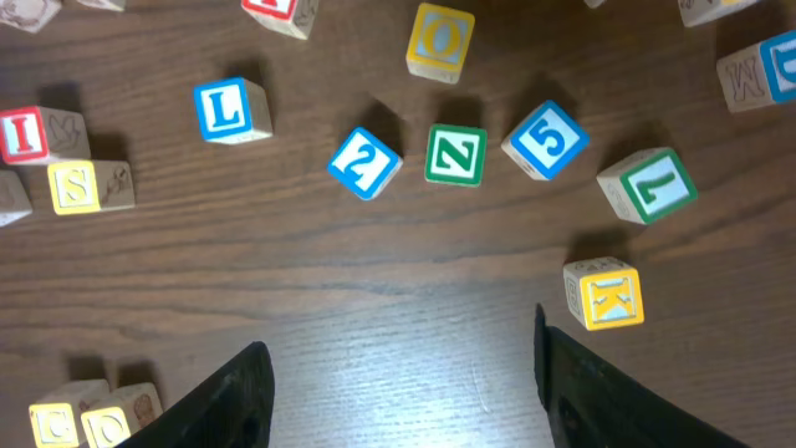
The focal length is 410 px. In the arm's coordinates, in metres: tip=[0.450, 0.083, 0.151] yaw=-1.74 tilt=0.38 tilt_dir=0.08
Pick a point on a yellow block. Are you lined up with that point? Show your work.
Yellow block: at (72, 176)
Spot straight below the gripper: (420, 263)
Gap right in the picture: about -0.204 m
Gap up in the picture: about 0.053 m
Picture right, in the arm's axes = (cos(yaw), sin(yaw)) = (cos(-1.74), sin(-1.74)) = (-0.168, -0.986)
Picture up, in the arm's axes = (-sin(yaw), cos(yaw)) = (0.986, -0.168)
Move = gap right * picture right + gap up * picture up = -0.204 * (-0.168, -0.986) + 0.053 * (0.986, -0.168) = (0.087, 0.192) m
Goal = tip + move = (0.450, 0.083) + (0.087, 0.192) = (0.537, 0.275) m
Distance to move = sqrt(0.087^2 + 0.192^2) = 0.211 m
Lined up (within 0.02 m)? 0.211 >= 0.02, so no
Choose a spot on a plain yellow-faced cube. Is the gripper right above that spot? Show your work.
Plain yellow-faced cube: at (56, 411)
Spot straight below the gripper: (420, 263)
Gap right in the picture: about -0.231 m
Gap up in the picture: about -0.095 m
Picture right, in the arm's axes = (cos(yaw), sin(yaw)) = (cos(-1.74), sin(-1.74)) = (-0.168, -0.986)
Picture up, in the arm's axes = (-sin(yaw), cos(yaw)) = (0.986, -0.168)
Move = gap right * picture right + gap up * picture up = -0.231 * (-0.168, -0.986) + (-0.095) * (0.986, -0.168) = (-0.055, 0.244) m
Goal = tip + move = (0.450, 0.083) + (-0.055, 0.244) = (0.395, 0.327) m
Distance to move = sqrt((-0.055)^2 + 0.244^2) = 0.250 m
Lined up (within 0.02 m)? 0.250 >= 0.02, so no
